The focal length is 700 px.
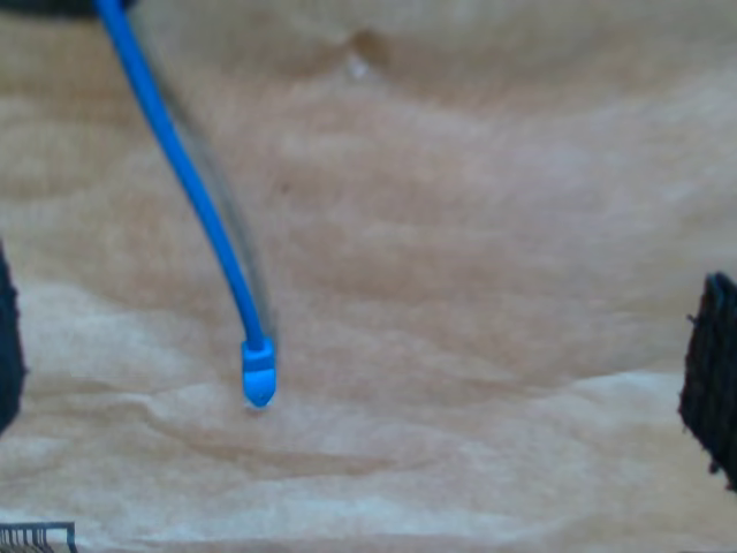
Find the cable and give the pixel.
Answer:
[189,184]

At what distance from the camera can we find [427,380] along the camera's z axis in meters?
0.296

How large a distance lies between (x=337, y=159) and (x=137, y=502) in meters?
0.170

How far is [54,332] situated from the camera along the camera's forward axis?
0.892ft

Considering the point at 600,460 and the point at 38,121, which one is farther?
the point at 600,460

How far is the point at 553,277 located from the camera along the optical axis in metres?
0.279

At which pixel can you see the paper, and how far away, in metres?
(461,287), 0.275 metres

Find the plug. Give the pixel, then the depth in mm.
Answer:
(258, 376), 269 mm

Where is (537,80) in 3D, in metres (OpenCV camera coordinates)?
(0.056, -0.067, 0.245)

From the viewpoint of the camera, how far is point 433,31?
0.232 metres

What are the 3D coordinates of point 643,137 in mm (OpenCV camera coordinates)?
(97, -50, 257)

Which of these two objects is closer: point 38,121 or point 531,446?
point 38,121

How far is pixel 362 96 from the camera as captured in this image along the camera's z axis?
9.57 inches

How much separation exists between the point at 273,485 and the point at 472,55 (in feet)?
0.639

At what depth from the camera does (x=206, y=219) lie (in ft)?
0.799

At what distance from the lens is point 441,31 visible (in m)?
0.232

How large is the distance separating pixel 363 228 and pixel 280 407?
0.090 meters

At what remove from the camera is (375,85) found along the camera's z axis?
0.794 feet

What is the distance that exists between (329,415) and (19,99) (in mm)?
168
